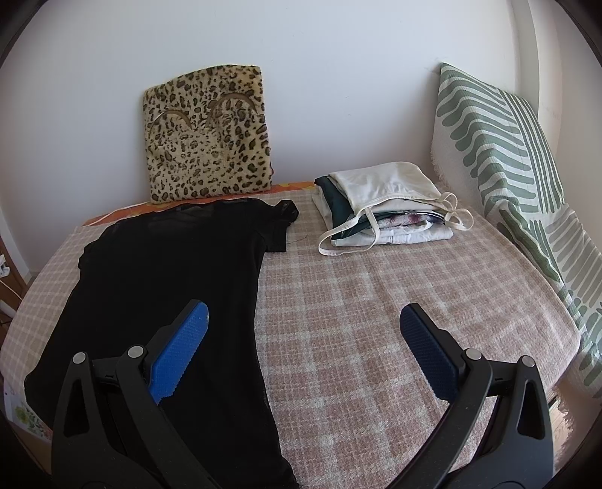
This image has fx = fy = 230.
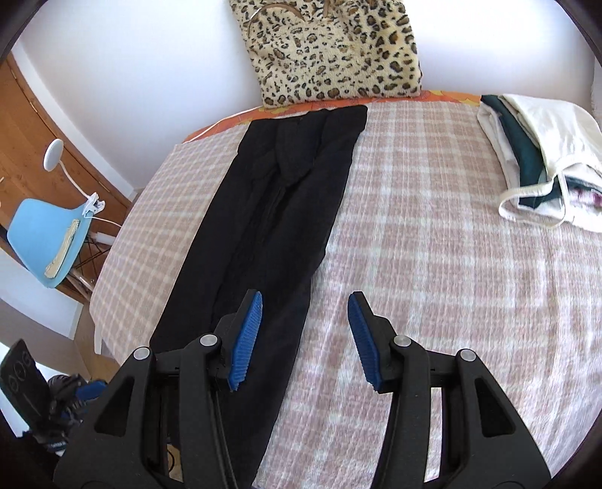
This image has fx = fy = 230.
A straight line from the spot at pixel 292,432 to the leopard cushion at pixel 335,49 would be 56.8 cm long.
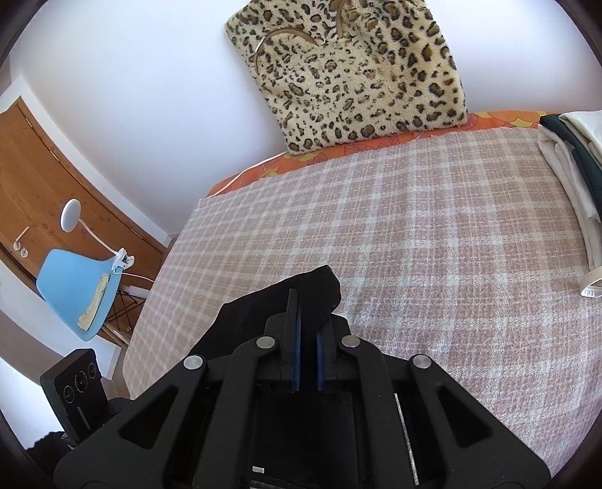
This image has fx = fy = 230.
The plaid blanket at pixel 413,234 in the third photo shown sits 21.5 cm from the camera.
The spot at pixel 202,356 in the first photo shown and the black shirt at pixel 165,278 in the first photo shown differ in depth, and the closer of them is the spot at pixel 202,356 in the first photo shown.
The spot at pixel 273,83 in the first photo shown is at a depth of 52.9 cm.
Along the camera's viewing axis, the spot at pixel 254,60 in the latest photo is 35.3 cm out.
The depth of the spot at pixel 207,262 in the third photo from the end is 32.2 cm.
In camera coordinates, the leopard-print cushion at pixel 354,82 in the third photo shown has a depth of 31.4 cm.
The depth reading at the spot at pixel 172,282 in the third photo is 44.9 cm.
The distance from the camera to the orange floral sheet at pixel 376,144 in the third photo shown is 34.9 cm.
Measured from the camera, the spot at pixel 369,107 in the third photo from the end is 58.5 cm away.
